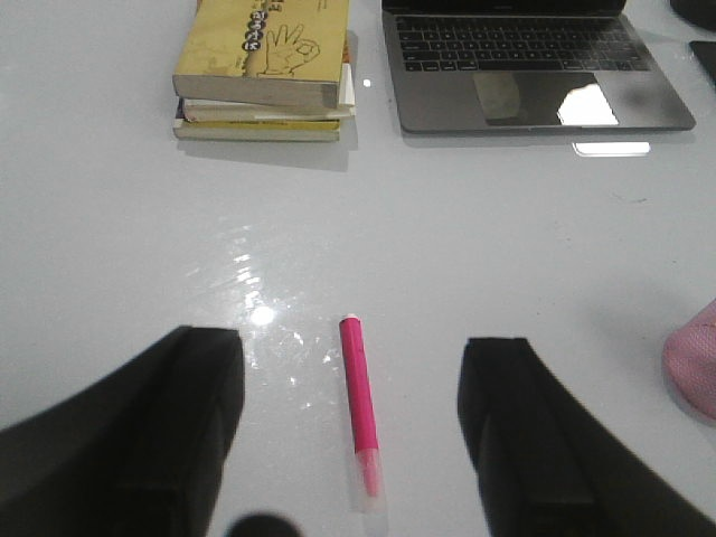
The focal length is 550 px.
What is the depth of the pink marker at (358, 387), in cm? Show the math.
Physical size ≈ 12.8 cm
Opposite edges: (349, 315), (374, 511)
Apparent size = √((374 − 349)² + (511 − 315)²) = 198 px
Distance = focal length × physical size ÷ apparent size = 550 × 12.8 ÷ 198 = 35.6 cm
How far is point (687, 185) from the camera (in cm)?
52.1
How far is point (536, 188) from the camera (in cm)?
50.6
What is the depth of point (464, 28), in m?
0.64
